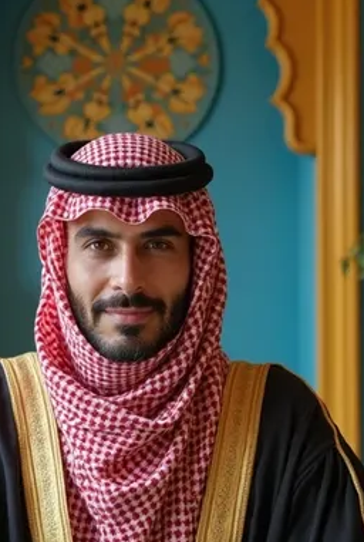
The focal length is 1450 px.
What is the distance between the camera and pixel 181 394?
6.70ft

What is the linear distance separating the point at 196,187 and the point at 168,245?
9 centimetres

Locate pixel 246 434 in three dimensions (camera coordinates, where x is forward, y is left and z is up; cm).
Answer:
(207, -9, -23)

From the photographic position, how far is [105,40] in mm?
5498

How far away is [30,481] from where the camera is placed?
203 centimetres

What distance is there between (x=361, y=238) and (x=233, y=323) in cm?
72

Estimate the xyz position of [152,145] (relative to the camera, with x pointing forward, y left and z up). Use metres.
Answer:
(2.12, 0.04, 0.18)

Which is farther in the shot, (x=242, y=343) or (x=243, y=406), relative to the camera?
(x=242, y=343)

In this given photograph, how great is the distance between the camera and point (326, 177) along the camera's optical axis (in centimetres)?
517

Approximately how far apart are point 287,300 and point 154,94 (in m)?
0.94

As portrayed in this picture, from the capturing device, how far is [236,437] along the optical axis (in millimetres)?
2076

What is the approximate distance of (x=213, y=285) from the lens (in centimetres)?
213

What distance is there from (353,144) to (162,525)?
10.6 feet

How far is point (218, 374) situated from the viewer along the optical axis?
6.92 ft

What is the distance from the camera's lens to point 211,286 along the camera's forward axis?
2.12 m

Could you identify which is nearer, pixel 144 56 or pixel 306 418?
pixel 306 418

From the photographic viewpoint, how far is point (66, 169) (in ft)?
6.79

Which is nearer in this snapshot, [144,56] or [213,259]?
[213,259]

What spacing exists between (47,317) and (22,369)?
0.31ft

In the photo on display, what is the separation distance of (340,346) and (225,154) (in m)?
0.90

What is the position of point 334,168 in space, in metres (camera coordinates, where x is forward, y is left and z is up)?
(5.16, -0.54, 0.36)
